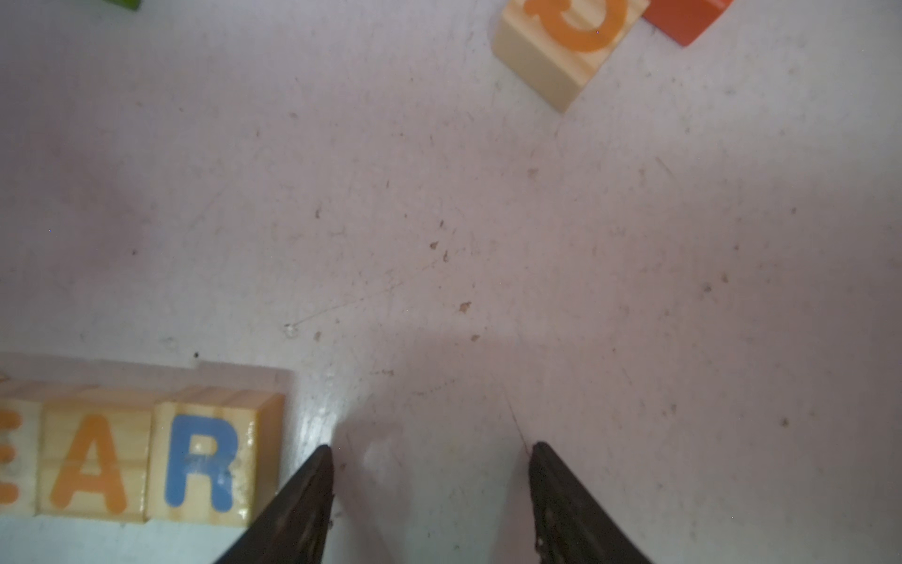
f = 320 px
[INFO] the block at (217, 427) L/R: left
